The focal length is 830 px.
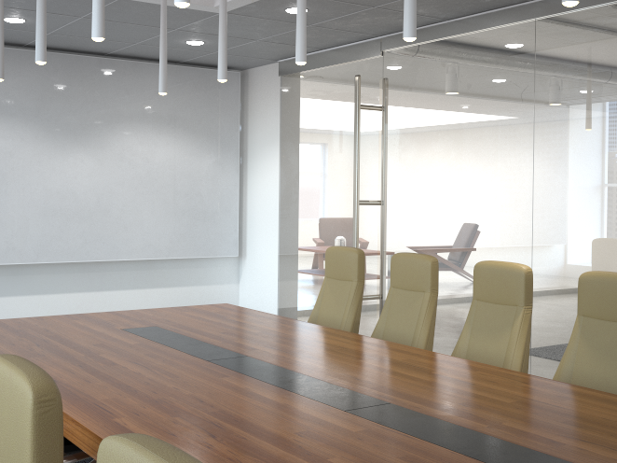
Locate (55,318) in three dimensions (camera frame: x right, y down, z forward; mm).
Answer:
(-1826, 628, 5923)

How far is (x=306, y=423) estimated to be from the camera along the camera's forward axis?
3.34 meters

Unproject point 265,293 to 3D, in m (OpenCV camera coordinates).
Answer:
(-0.57, 0.81, 10.82)

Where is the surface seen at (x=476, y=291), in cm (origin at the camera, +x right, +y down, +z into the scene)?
(108, 38, 538)

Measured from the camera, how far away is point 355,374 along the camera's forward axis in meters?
4.26

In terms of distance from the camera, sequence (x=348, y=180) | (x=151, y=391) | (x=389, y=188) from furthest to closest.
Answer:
(x=348, y=180) → (x=389, y=188) → (x=151, y=391)

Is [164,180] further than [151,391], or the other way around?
[164,180]

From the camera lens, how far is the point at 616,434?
328 centimetres

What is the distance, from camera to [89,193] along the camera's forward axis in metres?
9.85

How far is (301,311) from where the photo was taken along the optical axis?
10.1 m

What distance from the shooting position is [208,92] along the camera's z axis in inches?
422

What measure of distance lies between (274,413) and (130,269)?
7.27m

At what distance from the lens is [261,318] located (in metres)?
6.10

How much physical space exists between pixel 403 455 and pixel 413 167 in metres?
5.71

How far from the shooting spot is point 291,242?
404 inches

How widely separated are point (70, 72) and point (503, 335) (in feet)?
21.4

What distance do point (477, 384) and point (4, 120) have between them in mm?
6957

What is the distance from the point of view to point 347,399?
3733mm

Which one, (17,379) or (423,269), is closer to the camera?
(17,379)

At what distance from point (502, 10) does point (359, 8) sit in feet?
4.20

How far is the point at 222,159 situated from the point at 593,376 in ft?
23.2

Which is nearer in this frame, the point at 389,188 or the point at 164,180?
the point at 389,188

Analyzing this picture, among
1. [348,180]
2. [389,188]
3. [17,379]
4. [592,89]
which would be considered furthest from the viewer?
[348,180]
